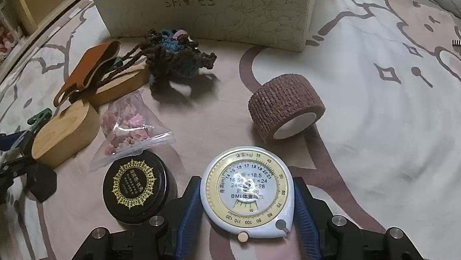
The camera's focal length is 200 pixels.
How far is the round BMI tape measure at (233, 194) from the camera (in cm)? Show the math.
Real size ≈ 5.0 cm
Edges: (201, 199), (293, 187)
Size in pixels = √((293 − 201)² + (199 − 187)²) = 93 px
Distance from the camera = focal length × real size / size in pixels = 200 × 5.0 / 93 = 10.8 cm
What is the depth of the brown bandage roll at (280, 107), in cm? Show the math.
Real size ≈ 4.0 cm
Edges: (254, 124), (313, 88)
Size in pixels = √((313 − 254)² + (124 − 88)²) = 69 px
Distance from the camera = focal length × real size / size in pixels = 200 × 4.0 / 69 = 11.6 cm
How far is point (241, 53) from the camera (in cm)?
19.3
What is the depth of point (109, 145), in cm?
11.7
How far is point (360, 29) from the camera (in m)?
0.217
